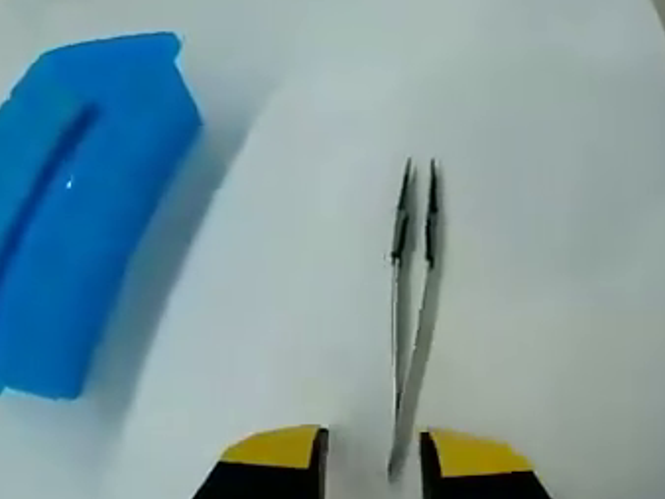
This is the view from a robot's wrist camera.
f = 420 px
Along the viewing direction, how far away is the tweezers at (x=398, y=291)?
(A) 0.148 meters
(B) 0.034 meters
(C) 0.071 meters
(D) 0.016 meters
A
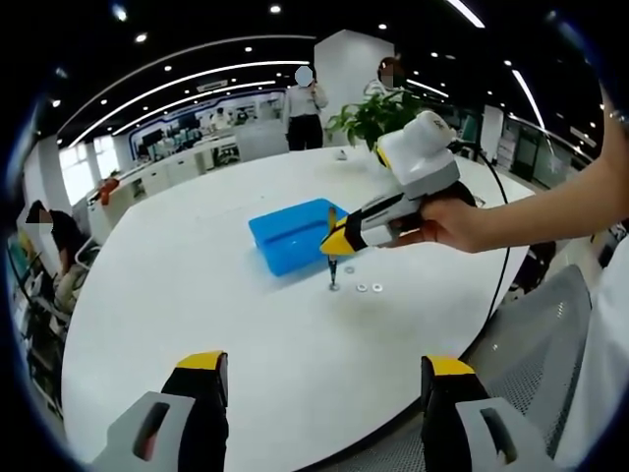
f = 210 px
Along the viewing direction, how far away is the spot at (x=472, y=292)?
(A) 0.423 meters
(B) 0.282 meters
B
